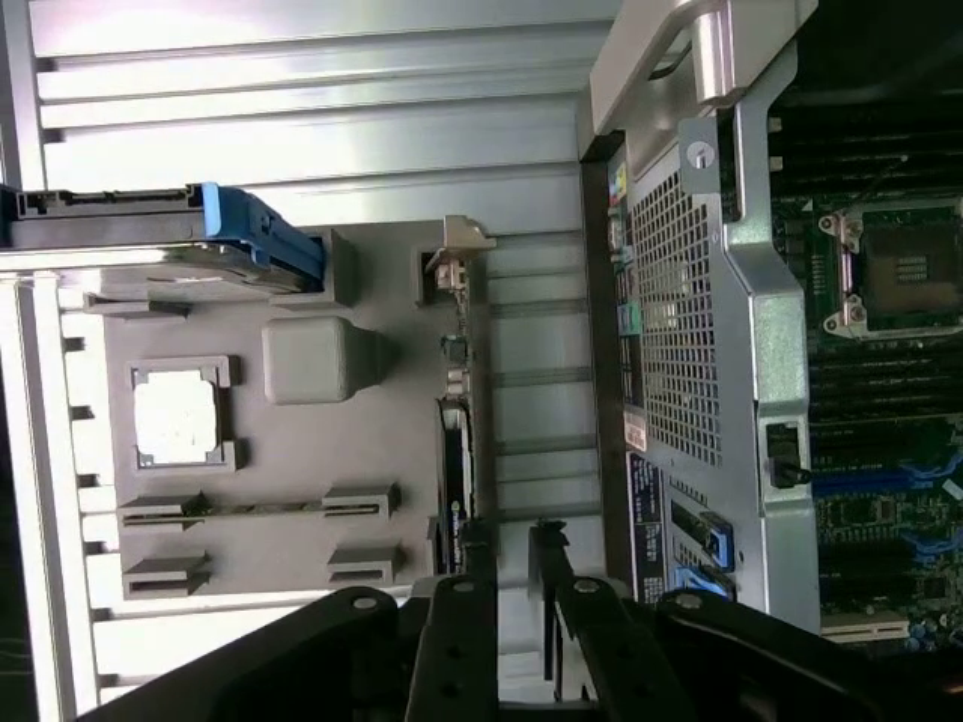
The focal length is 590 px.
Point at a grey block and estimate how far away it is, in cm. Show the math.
Pixel: (322, 360)
Endpoints: (321, 318), (326, 402)
Span in the image = √((326 - 321)² + (402 - 318)²) = 84 px
True span ≈ 2.8 cm
Distance = focal length × true span / span in the image = 590 × 2.8 / 84 = 19.7 cm
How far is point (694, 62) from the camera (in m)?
0.19
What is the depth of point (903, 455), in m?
0.33
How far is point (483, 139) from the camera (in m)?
0.34
